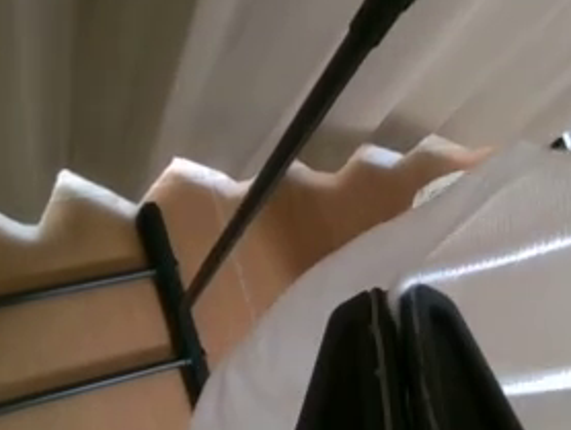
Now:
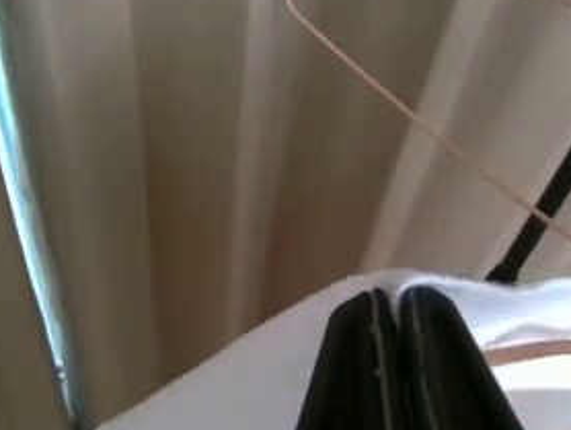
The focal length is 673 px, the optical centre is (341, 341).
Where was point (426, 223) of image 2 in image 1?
out of view
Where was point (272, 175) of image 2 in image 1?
out of view
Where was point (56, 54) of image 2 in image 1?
out of view
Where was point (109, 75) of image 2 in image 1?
out of view
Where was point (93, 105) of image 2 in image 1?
out of view
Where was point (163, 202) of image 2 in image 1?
out of view
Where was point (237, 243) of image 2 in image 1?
out of view
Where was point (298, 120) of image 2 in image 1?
out of view
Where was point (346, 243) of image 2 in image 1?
out of view
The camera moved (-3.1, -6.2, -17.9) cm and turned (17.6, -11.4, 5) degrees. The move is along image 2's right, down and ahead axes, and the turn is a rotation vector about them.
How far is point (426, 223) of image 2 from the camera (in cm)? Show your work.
Match in image 1: out of view, so can't triangulate
Depth by eye ≈ 93.3 cm
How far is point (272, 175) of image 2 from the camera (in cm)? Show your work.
Match in image 1: out of view, so can't triangulate
Depth by eye ≈ 74.5 cm
